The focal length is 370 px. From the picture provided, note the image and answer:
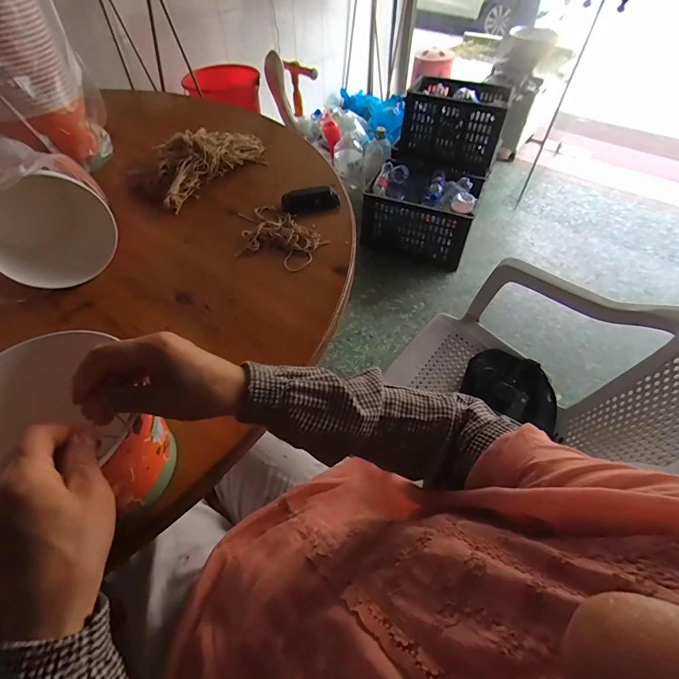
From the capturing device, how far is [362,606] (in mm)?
269

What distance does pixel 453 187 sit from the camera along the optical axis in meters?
1.641

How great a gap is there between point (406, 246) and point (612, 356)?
93.4 centimetres

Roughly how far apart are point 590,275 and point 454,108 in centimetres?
96.5

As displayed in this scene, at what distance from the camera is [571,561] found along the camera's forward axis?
0.211 meters

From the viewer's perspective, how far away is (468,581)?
235 mm

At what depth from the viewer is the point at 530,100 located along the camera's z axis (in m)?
2.101

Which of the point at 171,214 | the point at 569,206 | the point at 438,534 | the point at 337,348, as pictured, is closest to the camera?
the point at 438,534

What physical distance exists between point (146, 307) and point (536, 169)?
2.441 metres

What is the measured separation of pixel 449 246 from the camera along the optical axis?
5.480ft

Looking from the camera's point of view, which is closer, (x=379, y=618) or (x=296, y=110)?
(x=379, y=618)

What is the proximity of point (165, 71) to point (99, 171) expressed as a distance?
756 millimetres

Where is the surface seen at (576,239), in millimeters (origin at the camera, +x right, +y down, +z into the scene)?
(1203, -508, 1901)

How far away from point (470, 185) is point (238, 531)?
1.550 m

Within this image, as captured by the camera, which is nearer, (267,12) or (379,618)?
(379,618)

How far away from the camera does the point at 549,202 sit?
2081 mm

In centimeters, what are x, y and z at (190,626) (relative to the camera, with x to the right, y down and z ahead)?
(-16.2, 31.4, 40.8)

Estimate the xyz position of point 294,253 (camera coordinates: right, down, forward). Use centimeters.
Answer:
(-7.5, -14.4, 62.8)

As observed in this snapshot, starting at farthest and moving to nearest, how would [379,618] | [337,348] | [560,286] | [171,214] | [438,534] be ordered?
[337,348] > [560,286] > [171,214] > [438,534] > [379,618]

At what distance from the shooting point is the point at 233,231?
66.7 cm

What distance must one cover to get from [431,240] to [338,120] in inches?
37.11

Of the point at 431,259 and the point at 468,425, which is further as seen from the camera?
the point at 431,259

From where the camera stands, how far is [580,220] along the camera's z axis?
198.5 cm
